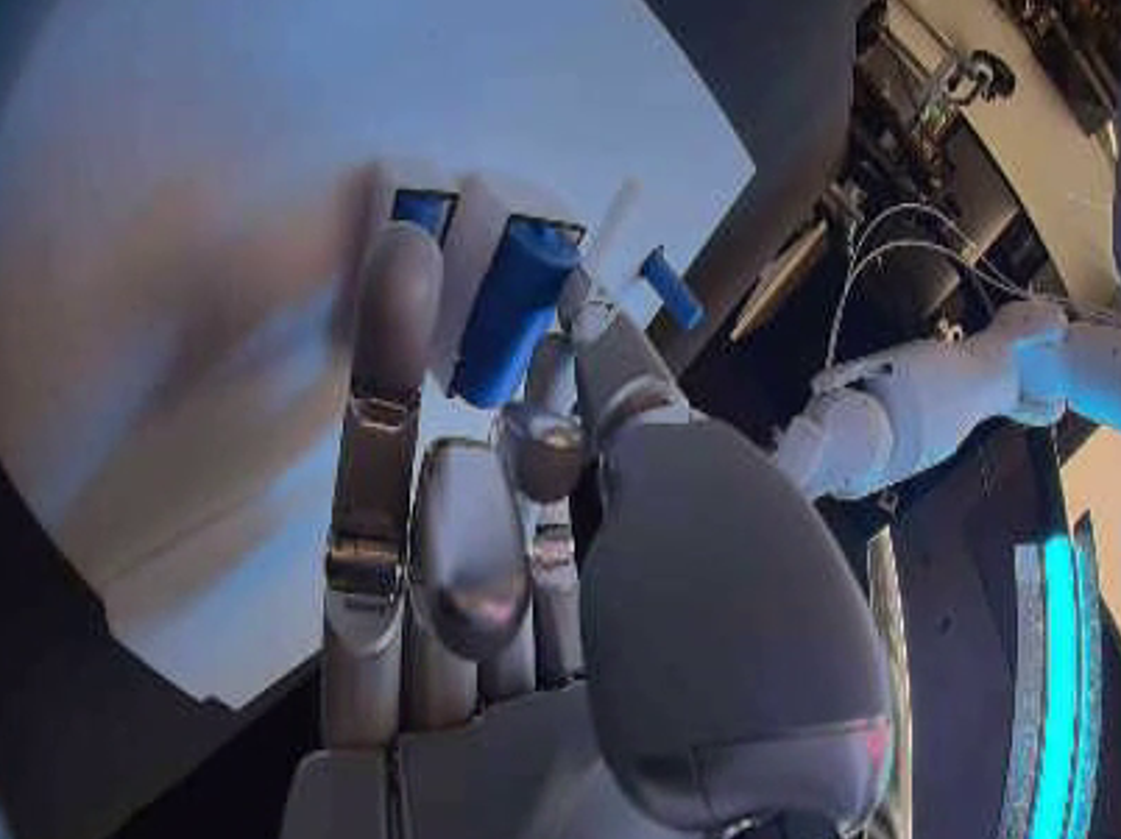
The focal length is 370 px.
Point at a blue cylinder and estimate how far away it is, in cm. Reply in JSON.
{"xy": [522, 285], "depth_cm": 11.3}
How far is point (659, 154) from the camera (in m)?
0.156
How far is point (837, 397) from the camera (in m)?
0.312
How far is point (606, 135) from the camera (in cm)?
12.4
